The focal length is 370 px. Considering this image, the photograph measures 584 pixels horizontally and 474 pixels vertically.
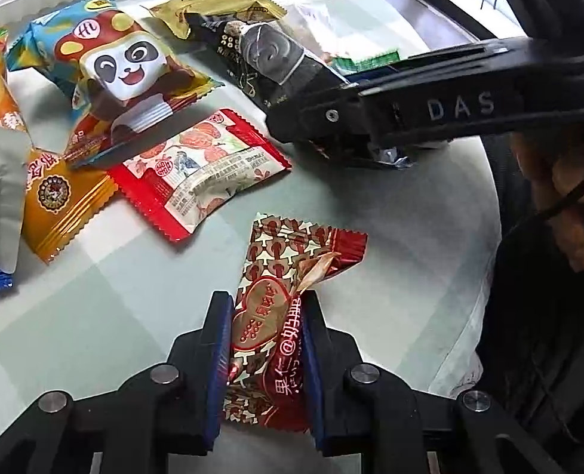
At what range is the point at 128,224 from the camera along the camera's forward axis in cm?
13.8

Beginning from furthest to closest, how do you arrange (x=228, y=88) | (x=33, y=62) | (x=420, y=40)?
(x=420, y=40)
(x=228, y=88)
(x=33, y=62)

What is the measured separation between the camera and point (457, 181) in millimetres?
214

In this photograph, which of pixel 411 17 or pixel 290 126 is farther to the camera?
pixel 411 17

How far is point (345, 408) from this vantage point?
0.235 ft

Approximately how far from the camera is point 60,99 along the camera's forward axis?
0.15 m

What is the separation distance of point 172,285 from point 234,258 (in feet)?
0.09

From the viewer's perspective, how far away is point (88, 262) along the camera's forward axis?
0.12 meters

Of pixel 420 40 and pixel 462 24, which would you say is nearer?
pixel 420 40

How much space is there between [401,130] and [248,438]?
0.373ft

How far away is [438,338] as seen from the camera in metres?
0.16

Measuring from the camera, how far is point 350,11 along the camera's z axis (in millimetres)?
295

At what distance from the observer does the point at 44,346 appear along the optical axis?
0.346 ft

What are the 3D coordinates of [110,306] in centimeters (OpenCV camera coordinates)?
(-6.5, 2.6, 12.1)

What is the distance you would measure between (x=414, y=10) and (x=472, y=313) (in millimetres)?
2074

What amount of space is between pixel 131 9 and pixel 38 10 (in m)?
0.07

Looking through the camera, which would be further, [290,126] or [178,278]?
[290,126]

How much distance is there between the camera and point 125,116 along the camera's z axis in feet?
0.43

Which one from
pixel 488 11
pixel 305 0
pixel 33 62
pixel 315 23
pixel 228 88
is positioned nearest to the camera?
pixel 33 62

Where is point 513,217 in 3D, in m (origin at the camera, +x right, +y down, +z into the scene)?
(0.145, -0.010, 0.211)

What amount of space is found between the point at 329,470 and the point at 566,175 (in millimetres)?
148

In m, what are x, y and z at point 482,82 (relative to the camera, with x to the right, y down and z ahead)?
(0.056, -0.043, 0.090)

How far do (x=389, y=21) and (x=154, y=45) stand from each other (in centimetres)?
26.9
